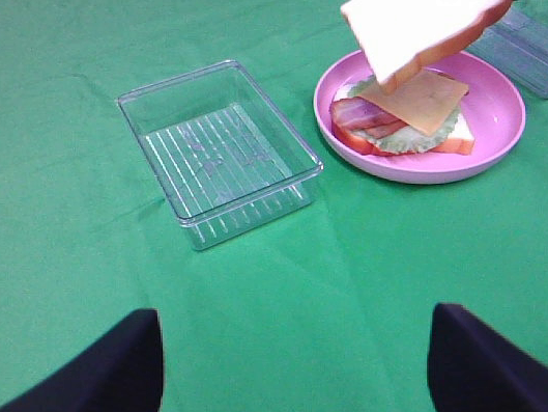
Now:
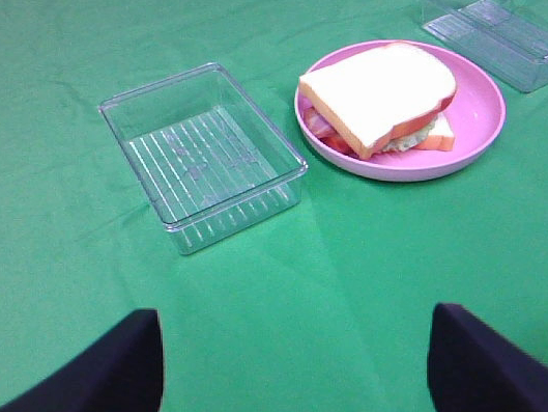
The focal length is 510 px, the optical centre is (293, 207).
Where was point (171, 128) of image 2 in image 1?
[187, 123]
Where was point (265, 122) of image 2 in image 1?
[282, 121]
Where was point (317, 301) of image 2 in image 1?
[329, 302]
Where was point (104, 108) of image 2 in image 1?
[122, 102]
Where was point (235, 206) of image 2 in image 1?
[249, 203]
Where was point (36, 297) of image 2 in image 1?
[50, 287]
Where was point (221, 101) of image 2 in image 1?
[237, 98]
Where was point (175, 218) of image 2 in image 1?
[189, 213]
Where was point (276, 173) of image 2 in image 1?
[291, 172]
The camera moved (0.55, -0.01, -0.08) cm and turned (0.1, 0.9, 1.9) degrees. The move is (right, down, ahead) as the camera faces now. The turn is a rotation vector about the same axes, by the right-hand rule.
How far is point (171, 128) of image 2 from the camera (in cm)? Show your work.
Match in image 1: (187, 123)
Lens distortion: small
Corrected for the turn = (187, 123) rotated by (-0.1, -0.9, -1.9) degrees = (176, 127)
Disparity in x = 176 - 171 = 5 px, too small to triangulate
Estimated depth: about 55.7 cm
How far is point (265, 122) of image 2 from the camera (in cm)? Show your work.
Match in image 1: (282, 121)
Lens distortion: small
Corrected for the turn = (282, 121) rotated by (-0.1, -0.9, -1.9) degrees = (271, 122)
Disparity in x = 271 - 265 = 6 px, too small to triangulate
Estimated depth: about 48.4 cm
